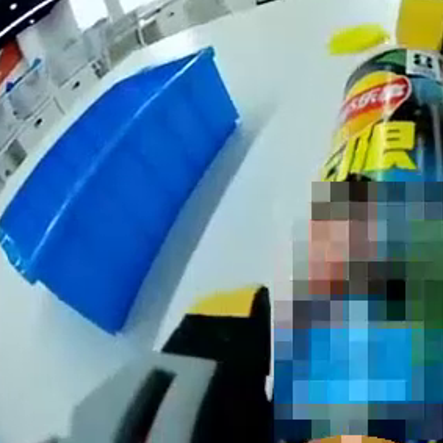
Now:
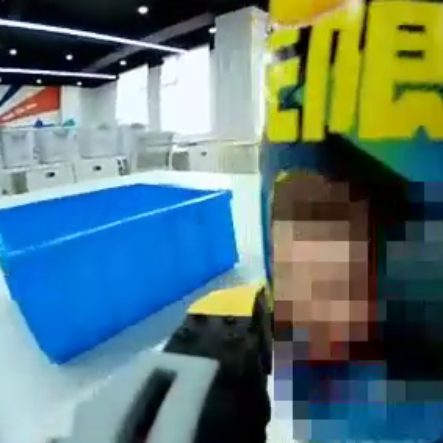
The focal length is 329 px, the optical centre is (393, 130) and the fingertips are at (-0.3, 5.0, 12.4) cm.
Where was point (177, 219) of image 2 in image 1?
[169, 102]
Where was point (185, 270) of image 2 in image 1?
[190, 152]
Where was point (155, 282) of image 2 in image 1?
[168, 181]
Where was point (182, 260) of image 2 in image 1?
[184, 144]
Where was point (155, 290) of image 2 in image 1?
[171, 189]
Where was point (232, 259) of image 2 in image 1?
[232, 116]
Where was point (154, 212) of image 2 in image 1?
[145, 105]
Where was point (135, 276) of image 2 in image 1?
[147, 187]
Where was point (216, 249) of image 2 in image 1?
[213, 114]
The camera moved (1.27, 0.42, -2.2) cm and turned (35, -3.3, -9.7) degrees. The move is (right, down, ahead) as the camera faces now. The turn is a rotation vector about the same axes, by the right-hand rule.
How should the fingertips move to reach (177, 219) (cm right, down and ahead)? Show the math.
Match in image 1: (169, 102)
Lens distortion: too large to triangulate
Depth by eye ~ 20.4 cm
Right of the camera ~ -16.4 cm
Down from the camera ~ 6.8 cm
Offset = (right, down, depth) - fingertips = (-16.4, 6.8, 20.4) - (-0.3, 5.0, 12.4) = (-16.1, 1.8, 8.0) cm
Is that point where the fingertips would close? no
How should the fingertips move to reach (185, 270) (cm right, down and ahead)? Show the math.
Match in image 1: (190, 152)
Lens distortion: too large to triangulate
Depth by eye ~ 20.6 cm
Right of the camera ~ -16.6 cm
Down from the camera ~ 11.1 cm
Offset = (right, down, depth) - fingertips = (-16.6, 11.1, 20.6) - (-0.3, 5.0, 12.4) = (-16.3, 6.1, 8.2) cm
Is that point where the fingertips would close? no
